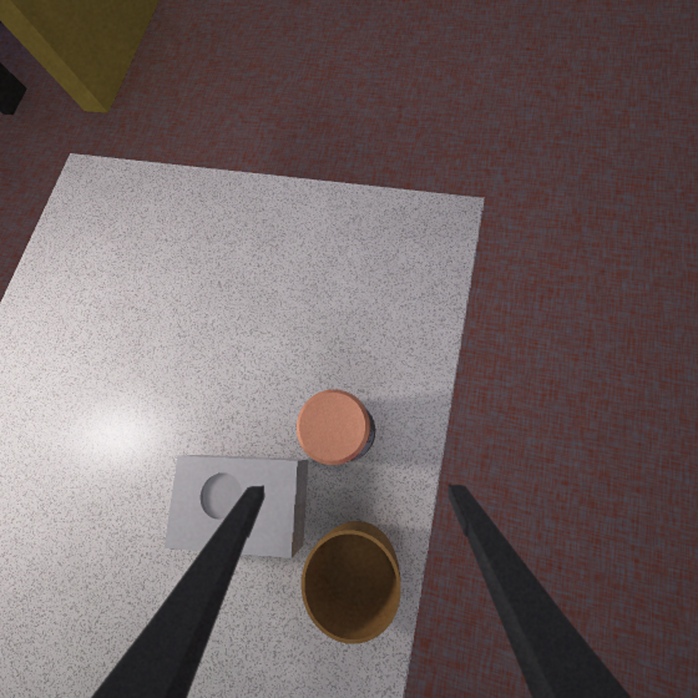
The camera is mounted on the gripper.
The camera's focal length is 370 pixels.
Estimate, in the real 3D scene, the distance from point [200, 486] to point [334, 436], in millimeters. 183
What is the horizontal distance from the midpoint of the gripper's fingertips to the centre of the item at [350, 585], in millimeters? 117
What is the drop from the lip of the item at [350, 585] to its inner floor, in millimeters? 69
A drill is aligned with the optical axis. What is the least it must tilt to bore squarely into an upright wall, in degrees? 74
